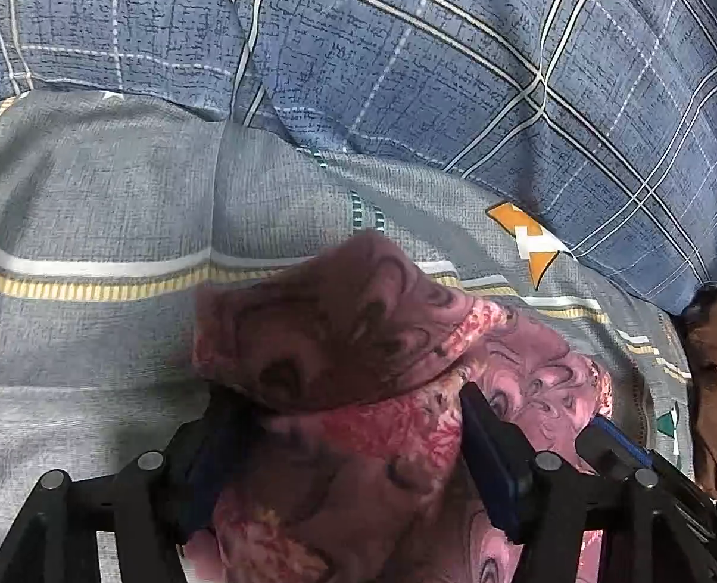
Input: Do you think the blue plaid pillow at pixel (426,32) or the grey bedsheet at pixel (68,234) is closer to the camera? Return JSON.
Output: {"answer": "grey bedsheet"}
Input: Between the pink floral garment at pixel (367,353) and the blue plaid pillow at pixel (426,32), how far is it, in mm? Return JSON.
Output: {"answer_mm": 144}
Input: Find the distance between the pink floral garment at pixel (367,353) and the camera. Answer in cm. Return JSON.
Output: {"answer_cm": 10.3}
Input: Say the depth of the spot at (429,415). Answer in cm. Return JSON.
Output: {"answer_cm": 10.1}
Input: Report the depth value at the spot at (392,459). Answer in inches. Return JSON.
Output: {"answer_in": 3.7}
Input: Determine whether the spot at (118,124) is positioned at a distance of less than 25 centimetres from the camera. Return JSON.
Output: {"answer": true}
